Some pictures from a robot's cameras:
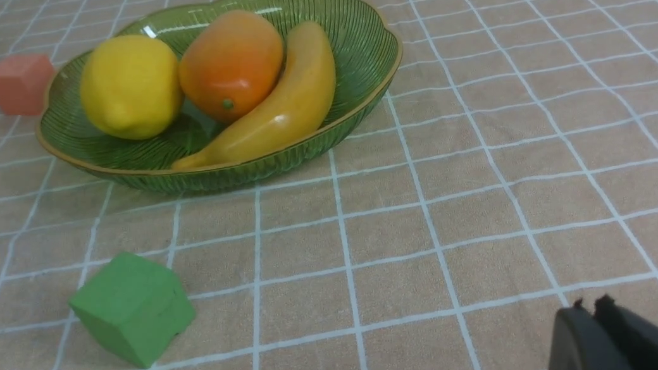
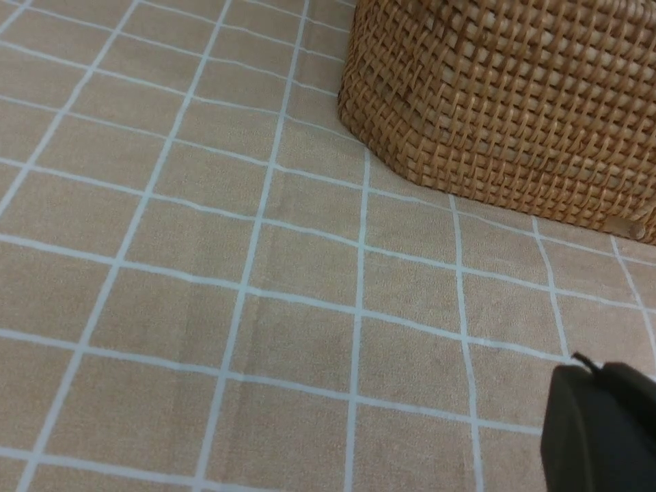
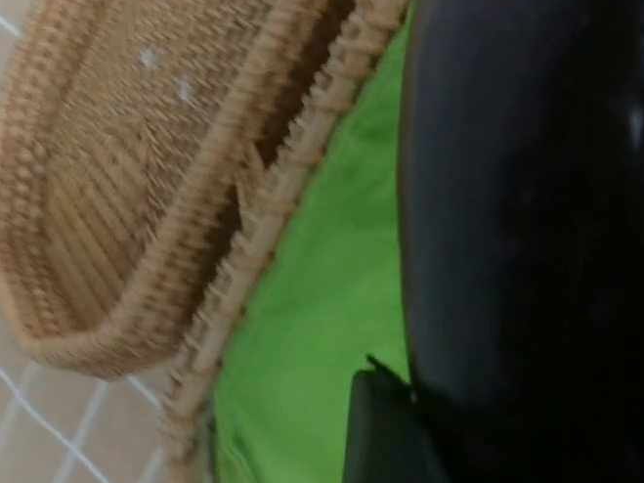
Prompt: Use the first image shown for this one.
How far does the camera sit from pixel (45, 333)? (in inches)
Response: approx. 11.9 in

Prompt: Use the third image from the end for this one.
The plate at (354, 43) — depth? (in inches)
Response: approx. 17.9 in

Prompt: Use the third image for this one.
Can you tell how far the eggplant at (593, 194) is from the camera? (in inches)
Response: approx. 3.5 in

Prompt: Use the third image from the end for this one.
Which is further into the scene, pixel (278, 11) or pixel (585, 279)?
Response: pixel (278, 11)

